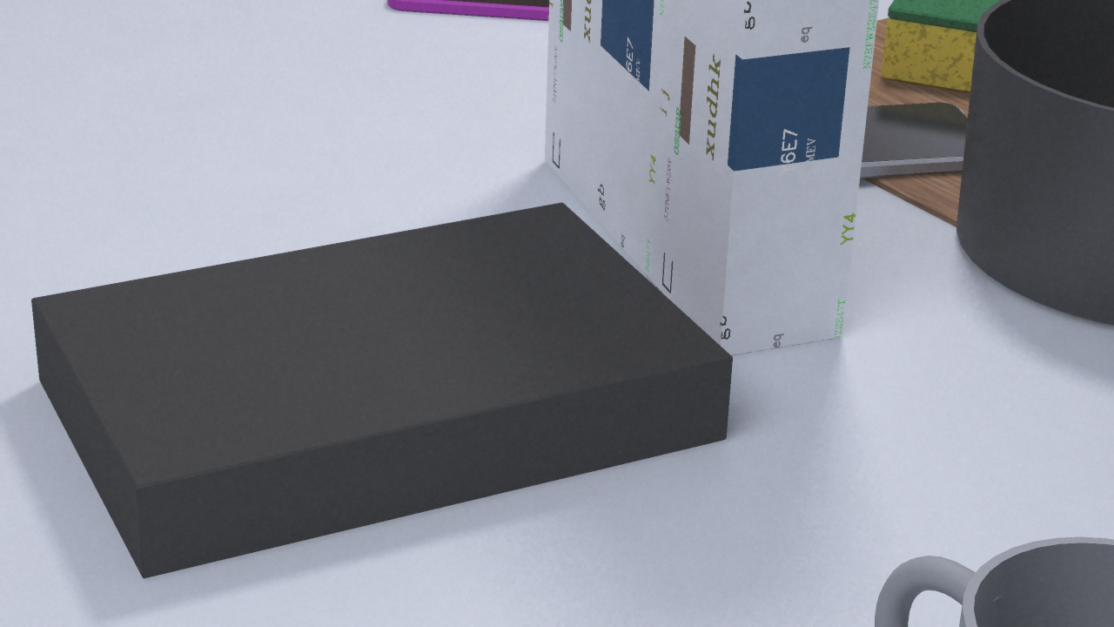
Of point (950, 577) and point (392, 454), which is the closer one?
point (950, 577)

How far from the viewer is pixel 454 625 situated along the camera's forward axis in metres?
0.692

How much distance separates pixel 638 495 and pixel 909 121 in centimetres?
35.9

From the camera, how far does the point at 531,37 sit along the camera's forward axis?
3.826 feet

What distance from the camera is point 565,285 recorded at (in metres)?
0.826

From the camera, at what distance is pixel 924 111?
3.478ft

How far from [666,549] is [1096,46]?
1.294ft

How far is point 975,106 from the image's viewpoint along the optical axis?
3.003 ft

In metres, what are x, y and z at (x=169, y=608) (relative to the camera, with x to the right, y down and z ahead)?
(-0.128, 0.097, 0.696)

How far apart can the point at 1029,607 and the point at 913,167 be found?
43.5 centimetres

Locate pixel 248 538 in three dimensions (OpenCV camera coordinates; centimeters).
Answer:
(-10.6, 7.7, 72.1)

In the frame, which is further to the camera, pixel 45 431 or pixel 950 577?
pixel 45 431

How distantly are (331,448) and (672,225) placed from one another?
0.724 ft

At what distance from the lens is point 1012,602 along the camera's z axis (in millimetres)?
598

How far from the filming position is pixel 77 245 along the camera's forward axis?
926 mm

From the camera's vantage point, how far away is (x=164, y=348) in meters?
0.772

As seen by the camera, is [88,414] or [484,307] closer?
[88,414]
